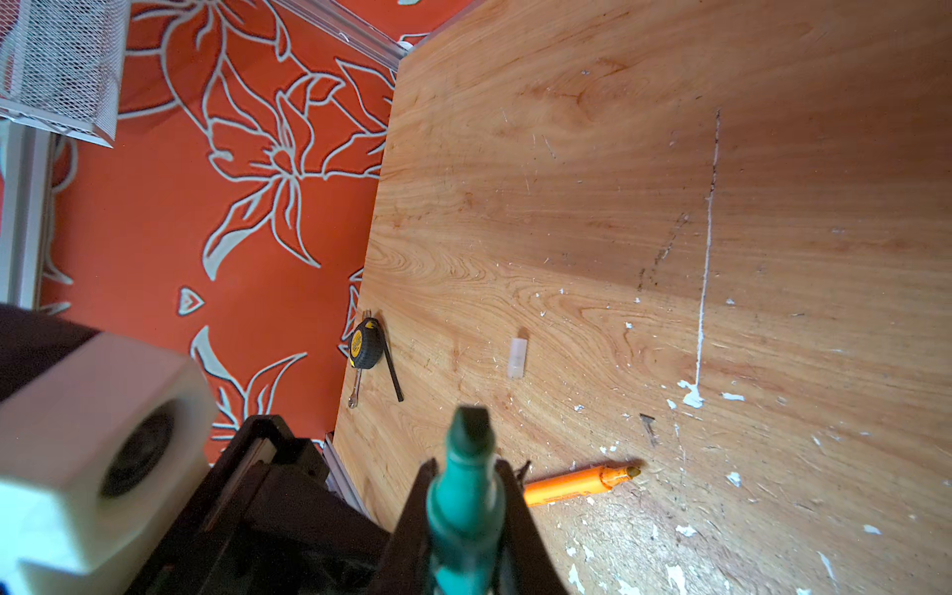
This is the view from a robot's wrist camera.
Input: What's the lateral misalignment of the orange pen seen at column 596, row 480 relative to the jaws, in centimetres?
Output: Right by 9.7 centimetres
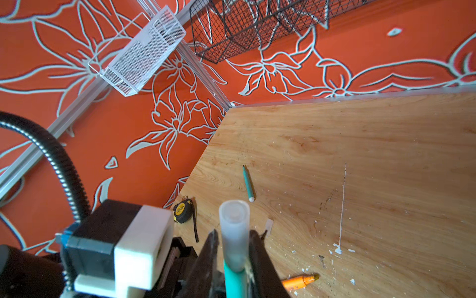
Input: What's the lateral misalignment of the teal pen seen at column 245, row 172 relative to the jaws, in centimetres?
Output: Right by 4.6 centimetres
